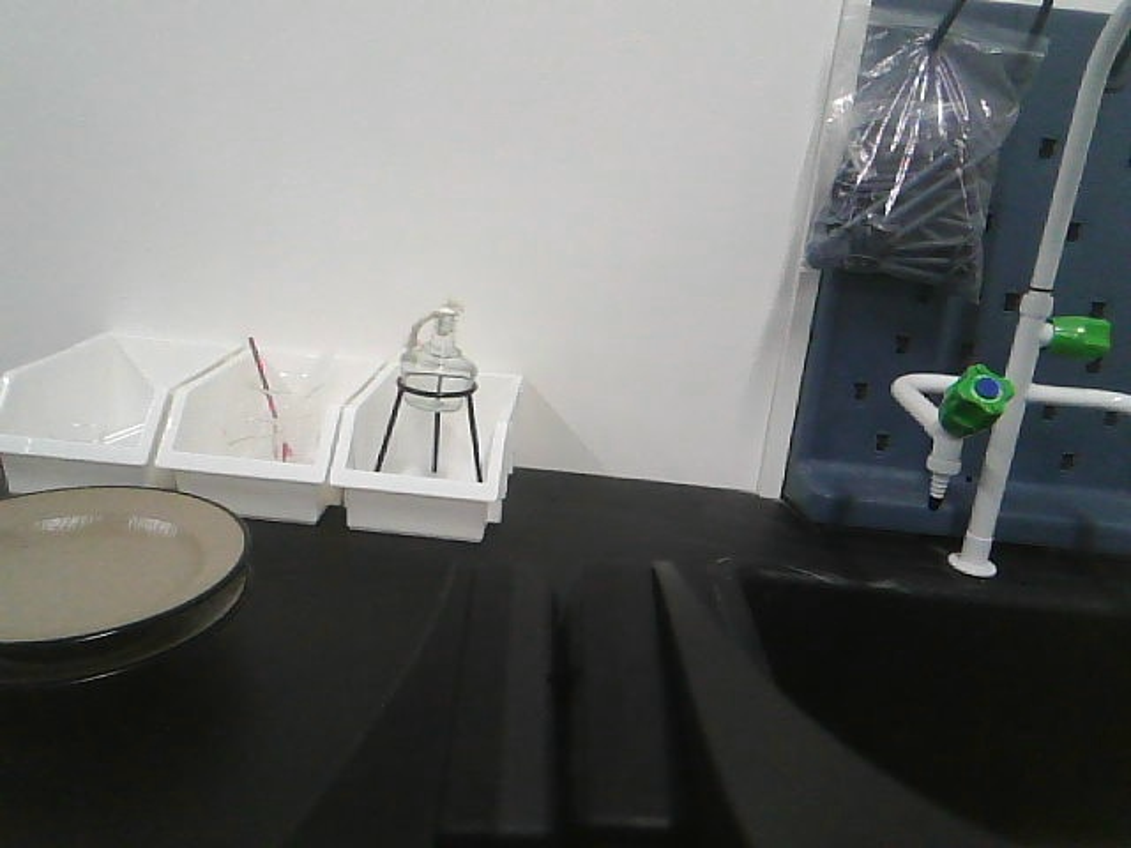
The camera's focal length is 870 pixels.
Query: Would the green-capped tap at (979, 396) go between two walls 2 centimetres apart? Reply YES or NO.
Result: NO
